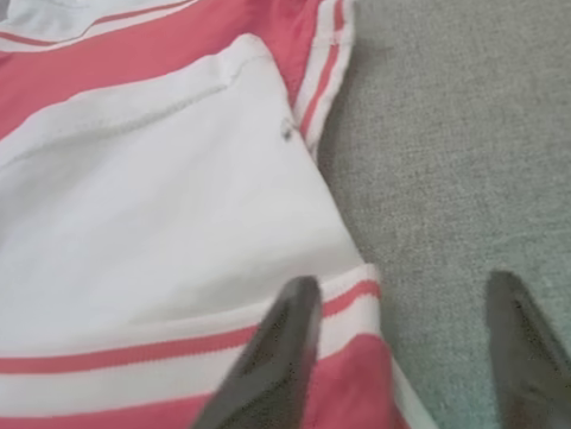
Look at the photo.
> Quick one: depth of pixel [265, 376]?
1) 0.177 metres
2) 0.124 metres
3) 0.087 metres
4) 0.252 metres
3
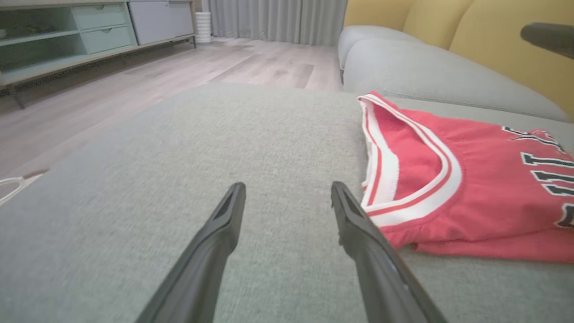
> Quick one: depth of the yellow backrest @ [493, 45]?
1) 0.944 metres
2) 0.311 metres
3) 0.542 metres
1
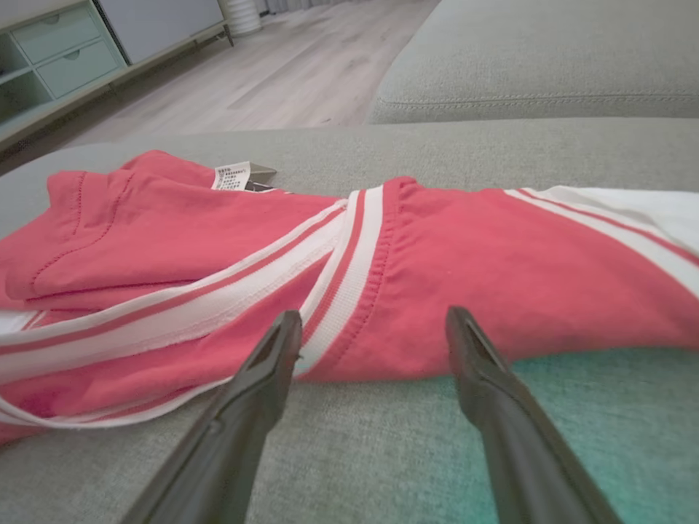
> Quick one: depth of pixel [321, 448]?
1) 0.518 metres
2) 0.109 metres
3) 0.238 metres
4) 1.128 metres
2
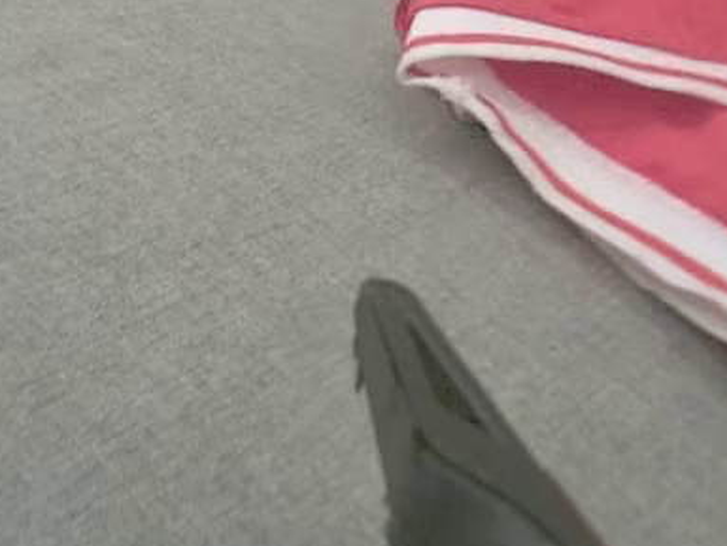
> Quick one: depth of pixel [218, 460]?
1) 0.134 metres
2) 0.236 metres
1
